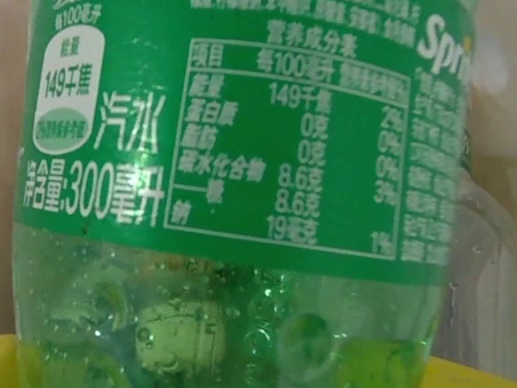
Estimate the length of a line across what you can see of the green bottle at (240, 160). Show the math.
Physical size ≈ 6.4 cm
Endpoints: (22, 143), (455, 178)
Size in pixels = sqrt((455 - 22)^2 + (178 - 143)^2) = 434 px
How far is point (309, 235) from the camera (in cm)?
6.3
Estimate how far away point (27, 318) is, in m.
0.072
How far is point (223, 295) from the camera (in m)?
0.061
